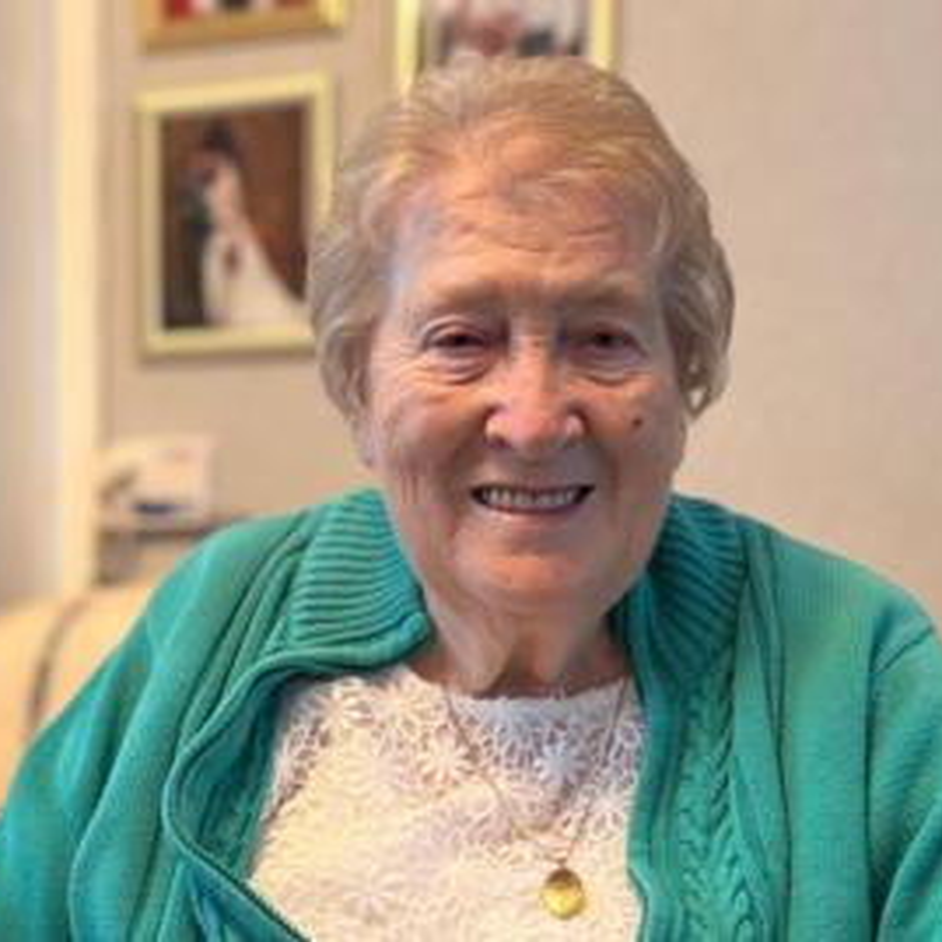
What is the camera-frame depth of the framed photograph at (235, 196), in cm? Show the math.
Edge pixels: (235, 80), (235, 353)
True size across the view ≈ 35.3 cm
Apparent size = 353 − 80 = 273 px
Focal length ≈ 1730 px
Distance from the camera = focal length × true size ÷ apparent size = 1730 × 35.3 ÷ 273 = 223.7 cm
